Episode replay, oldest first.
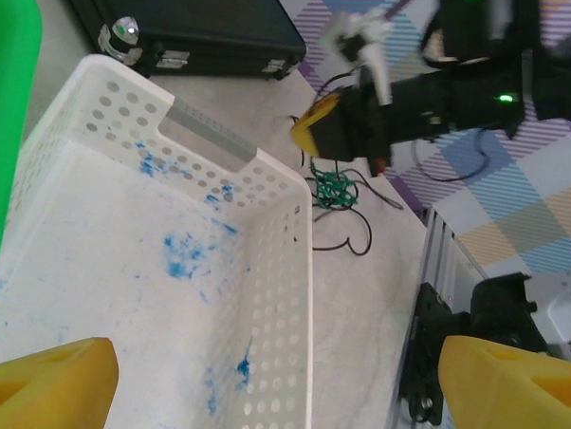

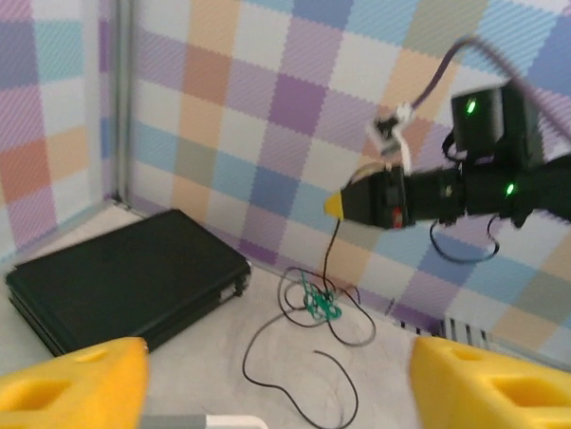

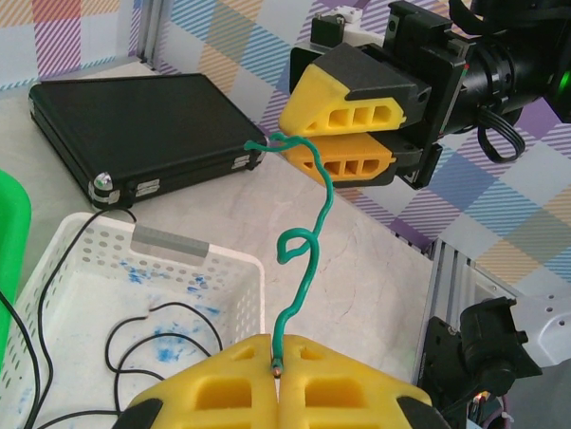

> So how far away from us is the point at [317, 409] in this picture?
6.0 centimeters
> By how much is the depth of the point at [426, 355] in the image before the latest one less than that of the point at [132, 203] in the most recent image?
39.7 centimeters
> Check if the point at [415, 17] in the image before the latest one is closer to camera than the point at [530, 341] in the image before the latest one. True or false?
true
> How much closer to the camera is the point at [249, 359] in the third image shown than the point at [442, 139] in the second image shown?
51.9 centimeters
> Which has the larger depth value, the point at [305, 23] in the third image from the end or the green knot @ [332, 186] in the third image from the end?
the point at [305, 23] in the third image from the end
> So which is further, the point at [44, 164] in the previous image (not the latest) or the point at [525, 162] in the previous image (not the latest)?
the point at [44, 164] in the previous image (not the latest)
